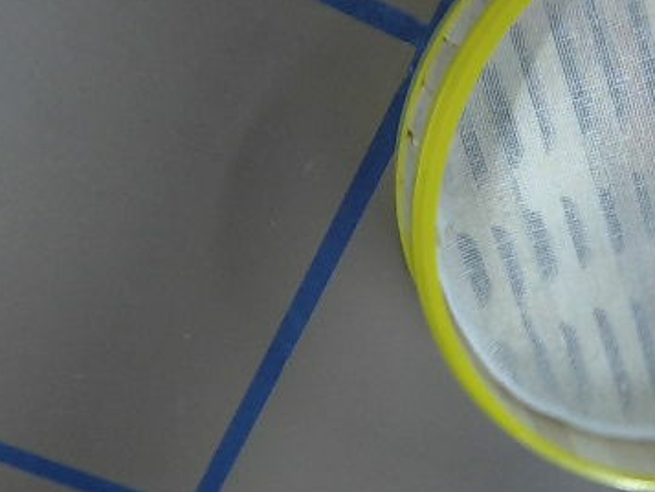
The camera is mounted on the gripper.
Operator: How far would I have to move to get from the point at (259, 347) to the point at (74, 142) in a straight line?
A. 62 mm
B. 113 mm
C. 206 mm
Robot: B. 113 mm
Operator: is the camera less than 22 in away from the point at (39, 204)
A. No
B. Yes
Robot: B. Yes
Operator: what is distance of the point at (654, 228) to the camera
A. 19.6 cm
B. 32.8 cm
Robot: B. 32.8 cm
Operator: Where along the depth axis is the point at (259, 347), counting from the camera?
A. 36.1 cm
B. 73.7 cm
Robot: A. 36.1 cm
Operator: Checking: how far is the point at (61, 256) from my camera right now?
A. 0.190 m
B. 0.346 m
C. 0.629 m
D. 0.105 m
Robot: B. 0.346 m
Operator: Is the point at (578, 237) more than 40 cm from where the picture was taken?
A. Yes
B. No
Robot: B. No
